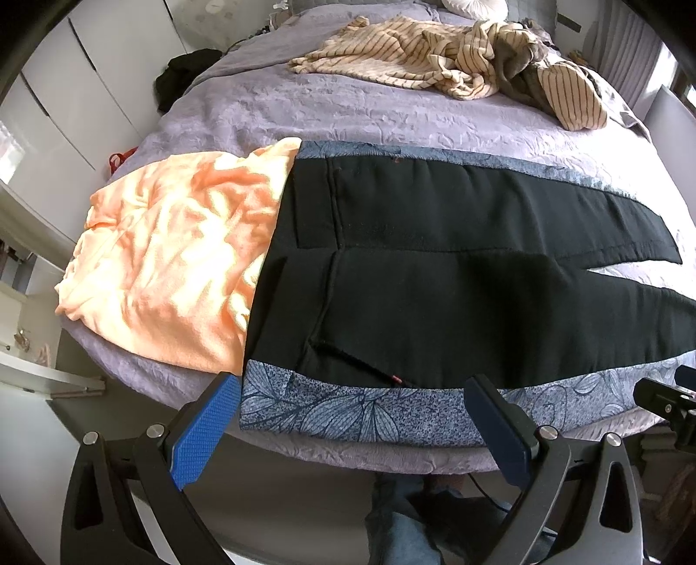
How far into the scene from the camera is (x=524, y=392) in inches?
7.84

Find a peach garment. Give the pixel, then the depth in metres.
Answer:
[165, 261], 0.302 metres

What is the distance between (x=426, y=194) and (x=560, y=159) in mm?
321

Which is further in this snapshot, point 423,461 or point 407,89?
point 407,89

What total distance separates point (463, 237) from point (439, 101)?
13.27 inches

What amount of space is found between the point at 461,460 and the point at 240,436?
223mm

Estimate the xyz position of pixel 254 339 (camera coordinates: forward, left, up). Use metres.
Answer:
(0.240, 0.091, -0.041)

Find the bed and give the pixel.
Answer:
(348, 113)

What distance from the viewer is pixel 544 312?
0.21 meters

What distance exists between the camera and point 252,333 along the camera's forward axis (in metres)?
0.24

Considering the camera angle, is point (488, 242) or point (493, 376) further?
point (488, 242)

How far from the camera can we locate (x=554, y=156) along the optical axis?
33.2 cm

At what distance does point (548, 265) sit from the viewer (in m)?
0.22

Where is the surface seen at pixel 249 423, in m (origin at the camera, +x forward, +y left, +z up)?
(0.211, 0.091, -0.115)

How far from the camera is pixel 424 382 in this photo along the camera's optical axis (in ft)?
0.71

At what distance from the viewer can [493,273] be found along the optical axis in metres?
0.24

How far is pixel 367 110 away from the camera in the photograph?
388 millimetres

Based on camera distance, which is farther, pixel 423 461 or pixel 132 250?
pixel 132 250

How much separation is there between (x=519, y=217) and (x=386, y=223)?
0.17 metres
